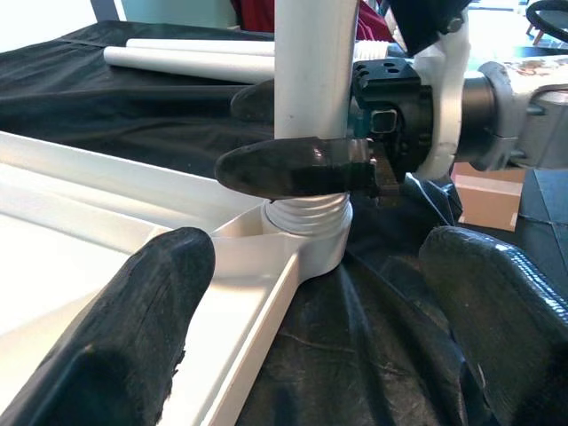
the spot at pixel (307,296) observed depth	8.0 inches
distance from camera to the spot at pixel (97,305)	2.5 inches
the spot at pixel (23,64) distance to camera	23.1 inches
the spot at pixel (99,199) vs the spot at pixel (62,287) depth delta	2.1 inches
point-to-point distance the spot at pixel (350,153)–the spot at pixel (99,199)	7.7 inches
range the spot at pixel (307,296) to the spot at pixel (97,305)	5.9 inches
